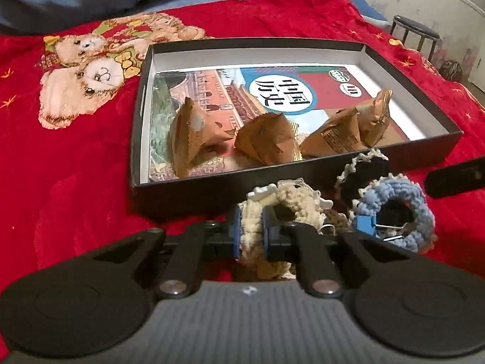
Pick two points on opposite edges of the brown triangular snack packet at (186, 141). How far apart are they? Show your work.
Real span ≈ 4.3 cm
Endpoints: (171, 158), (209, 117)
Apparent span = √((209 − 171)² + (158 − 117)²) = 56 px
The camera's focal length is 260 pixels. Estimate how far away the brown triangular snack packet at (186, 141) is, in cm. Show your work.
Distance = focal length × real span ÷ apparent span = 260 × 4.3 ÷ 56 = 20.0 cm
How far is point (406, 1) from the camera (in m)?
1.31
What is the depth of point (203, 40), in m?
0.31
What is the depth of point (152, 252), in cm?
7.8
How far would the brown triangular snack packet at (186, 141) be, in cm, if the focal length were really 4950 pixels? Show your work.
Distance = focal length × real span ÷ apparent span = 4950 × 4.3 ÷ 56 = 380.1 cm
